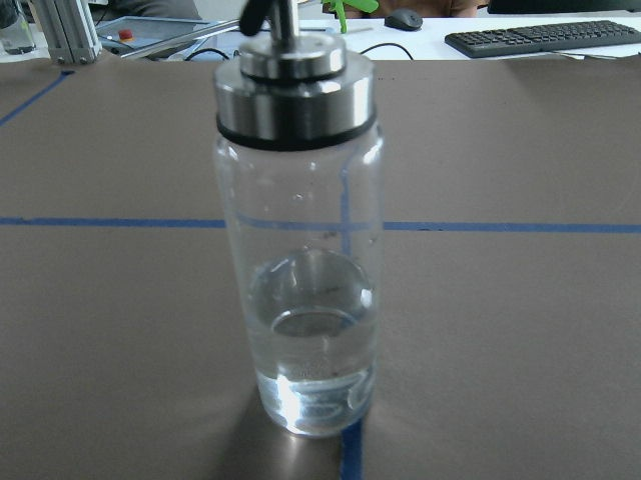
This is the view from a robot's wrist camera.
(1) depth of the surface at 592,302
A rough figure will do.
Solution: Roughly 289 millimeters.
(2) What's the distance to the surface at 153,120 from the camera position? A rough figure will do.
Solution: It's 516 millimeters away.
(3) Need depth of the sauce at 312,371 from the camera. A rough figure will do.
Solution: 188 millimeters, roughly.
(4) Nearer to camera: the surface at 580,242, or the surface at 238,334?
Solution: The surface at 238,334 is nearer the lens.
